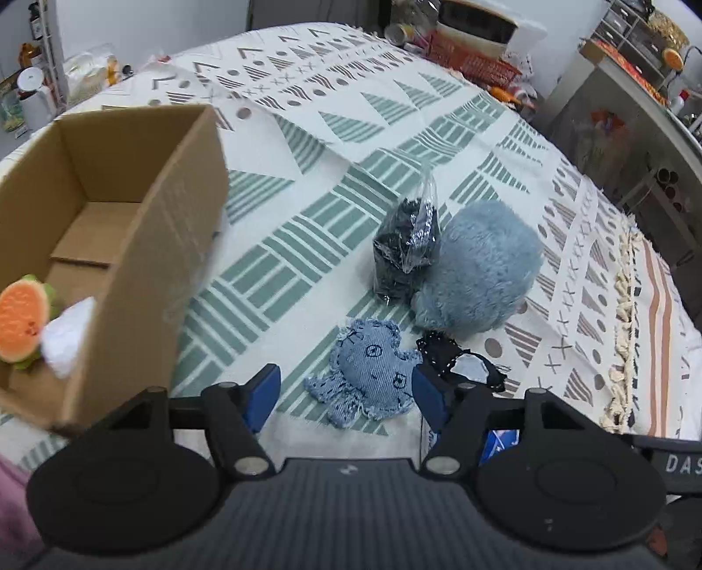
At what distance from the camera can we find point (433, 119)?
1.231 ft

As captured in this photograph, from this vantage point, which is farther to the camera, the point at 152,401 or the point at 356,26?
the point at 356,26

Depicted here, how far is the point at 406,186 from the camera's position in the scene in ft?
0.918

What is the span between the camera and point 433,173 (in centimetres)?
29.7

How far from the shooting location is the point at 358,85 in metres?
0.382

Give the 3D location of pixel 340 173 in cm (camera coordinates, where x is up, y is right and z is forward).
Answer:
(10.5, -0.6, 27.6)

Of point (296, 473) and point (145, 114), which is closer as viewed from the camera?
point (296, 473)

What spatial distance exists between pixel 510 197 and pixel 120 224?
1.251 feet

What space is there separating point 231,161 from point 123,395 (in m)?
0.236

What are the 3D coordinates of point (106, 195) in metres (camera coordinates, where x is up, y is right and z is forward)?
(0.084, -0.209, 0.218)

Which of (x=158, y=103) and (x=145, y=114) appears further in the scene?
(x=158, y=103)

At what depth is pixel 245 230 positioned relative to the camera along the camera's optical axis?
0.237m

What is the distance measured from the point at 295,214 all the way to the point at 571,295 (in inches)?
11.44

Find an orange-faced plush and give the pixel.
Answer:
(22, 320)

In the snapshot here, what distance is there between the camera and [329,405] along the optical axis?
185 millimetres

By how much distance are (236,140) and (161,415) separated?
0.284m

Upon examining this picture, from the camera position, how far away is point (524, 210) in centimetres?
31.8

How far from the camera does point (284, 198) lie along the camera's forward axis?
26.1 cm
